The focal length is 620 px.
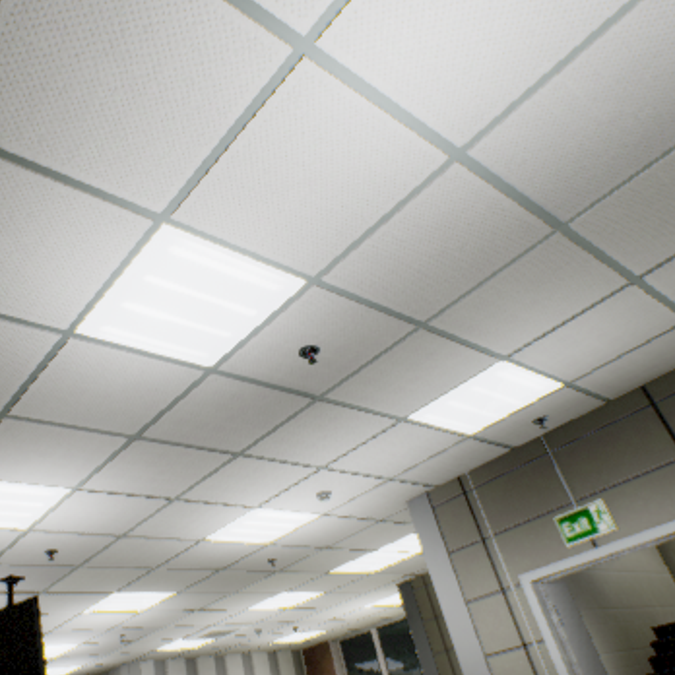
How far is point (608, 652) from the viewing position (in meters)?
8.23

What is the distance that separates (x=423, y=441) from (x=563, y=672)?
2280 mm

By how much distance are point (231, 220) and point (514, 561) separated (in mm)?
4893

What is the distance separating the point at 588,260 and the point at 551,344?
975mm

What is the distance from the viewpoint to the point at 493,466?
266 inches

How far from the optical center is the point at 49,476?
4666 millimetres

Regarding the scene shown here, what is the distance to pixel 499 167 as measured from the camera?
3172 mm

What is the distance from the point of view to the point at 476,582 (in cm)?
657

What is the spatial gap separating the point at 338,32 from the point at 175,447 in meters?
3.43

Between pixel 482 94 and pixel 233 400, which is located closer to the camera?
pixel 482 94

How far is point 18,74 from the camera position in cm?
206

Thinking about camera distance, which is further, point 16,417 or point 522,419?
point 522,419

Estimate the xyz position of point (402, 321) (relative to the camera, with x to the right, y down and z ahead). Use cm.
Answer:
(39, -11, 410)

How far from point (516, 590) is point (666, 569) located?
6.21 metres

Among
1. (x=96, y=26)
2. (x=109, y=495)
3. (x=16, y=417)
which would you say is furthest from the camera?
(x=109, y=495)

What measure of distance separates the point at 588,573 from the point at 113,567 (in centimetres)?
633

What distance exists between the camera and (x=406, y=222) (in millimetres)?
3313

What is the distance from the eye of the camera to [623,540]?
5.75 meters

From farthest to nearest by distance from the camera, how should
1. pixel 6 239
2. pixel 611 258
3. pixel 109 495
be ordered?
pixel 109 495 > pixel 611 258 > pixel 6 239

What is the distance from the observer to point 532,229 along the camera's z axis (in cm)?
366

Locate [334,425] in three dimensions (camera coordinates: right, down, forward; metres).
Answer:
(-0.06, 0.73, 5.17)

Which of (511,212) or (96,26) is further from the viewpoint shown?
(511,212)

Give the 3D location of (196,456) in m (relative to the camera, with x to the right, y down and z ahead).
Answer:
(-1.18, 0.99, 5.03)
